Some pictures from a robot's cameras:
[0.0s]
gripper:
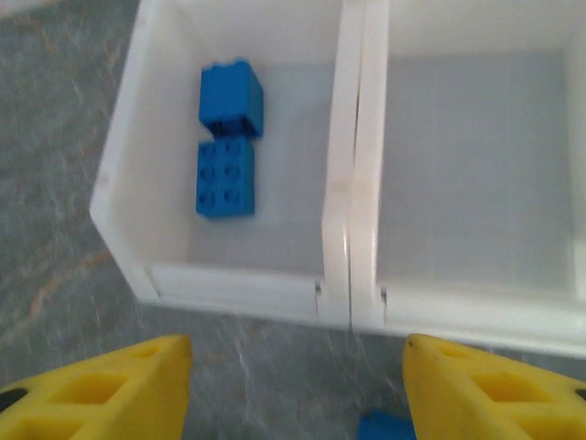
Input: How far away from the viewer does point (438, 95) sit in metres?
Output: 0.220 metres.
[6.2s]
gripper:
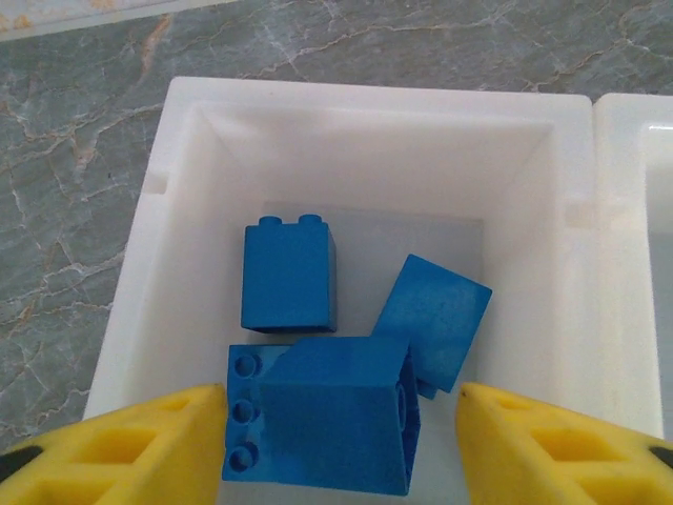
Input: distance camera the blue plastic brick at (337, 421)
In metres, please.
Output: 0.107 metres.
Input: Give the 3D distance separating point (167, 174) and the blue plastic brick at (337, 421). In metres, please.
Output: 0.082 metres.
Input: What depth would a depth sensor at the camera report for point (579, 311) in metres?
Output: 0.096 metres.
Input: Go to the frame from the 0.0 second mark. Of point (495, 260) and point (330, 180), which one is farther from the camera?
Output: Point (495, 260).
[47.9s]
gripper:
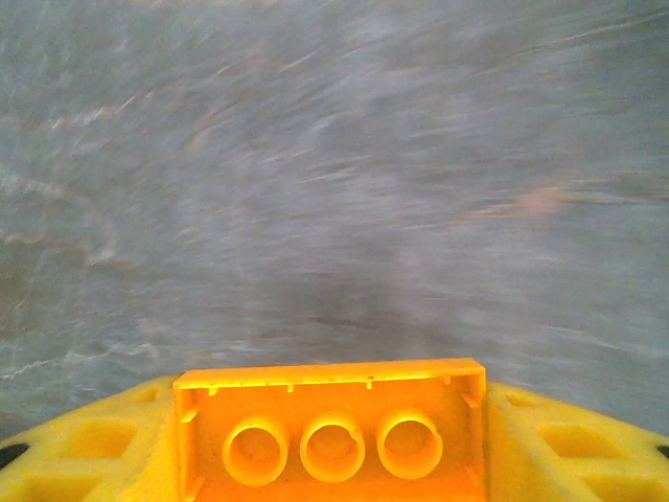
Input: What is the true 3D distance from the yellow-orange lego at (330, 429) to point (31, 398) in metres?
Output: 0.128 metres.
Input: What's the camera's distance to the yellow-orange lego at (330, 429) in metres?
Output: 0.082 metres.
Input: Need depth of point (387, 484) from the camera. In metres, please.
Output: 0.082 metres.
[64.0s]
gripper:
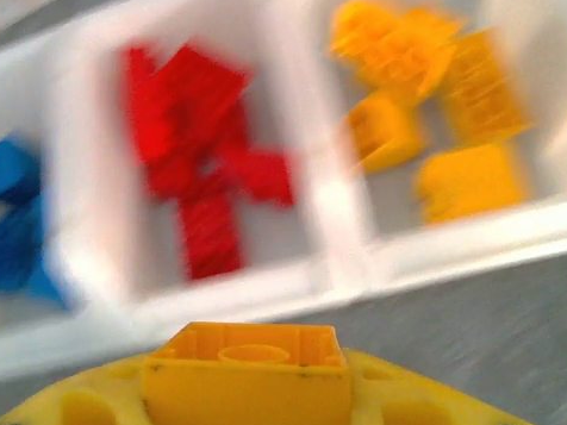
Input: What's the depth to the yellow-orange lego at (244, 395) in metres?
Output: 0.066 metres.
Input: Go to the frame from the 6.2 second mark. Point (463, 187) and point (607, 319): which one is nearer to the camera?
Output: Point (607, 319).
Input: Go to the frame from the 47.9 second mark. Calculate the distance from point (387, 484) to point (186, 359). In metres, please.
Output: 0.090 metres.
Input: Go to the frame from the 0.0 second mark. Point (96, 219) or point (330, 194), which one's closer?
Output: Point (330, 194).
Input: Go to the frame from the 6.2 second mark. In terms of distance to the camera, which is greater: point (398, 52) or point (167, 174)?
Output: Point (398, 52).
